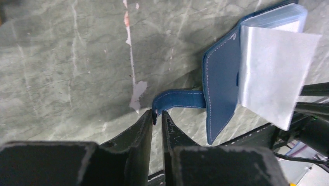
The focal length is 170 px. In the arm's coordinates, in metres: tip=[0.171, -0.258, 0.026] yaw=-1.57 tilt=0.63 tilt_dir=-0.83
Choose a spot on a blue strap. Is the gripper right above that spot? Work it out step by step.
Blue strap: pixel (181, 98)
Going straight down, the gripper lands at: (150, 106)
Offset right in the picture ≈ 0.029 m
Offset up in the picture ≈ 0.005 m
Picture right, in the arm's axes = (cos(yaw), sin(yaw)) = (cos(-1.57), sin(-1.57)) = (0.001, -1.000)
Picture up, in the arm's axes = (-sin(yaw), cos(yaw)) = (1.000, 0.001)
Move = offset right × picture right + offset up × picture up = 0.029 × (0.001, -1.000) + 0.005 × (1.000, 0.001) = (0.005, -0.029) m
New position = tip + move = (0.171, -0.258) + (0.005, -0.029) = (0.176, -0.287) m
Distance to move = √(0.005² + (-0.029)²) = 0.029 m
Lined up (within 0.02 m)? 0.029 ≥ 0.02, so no
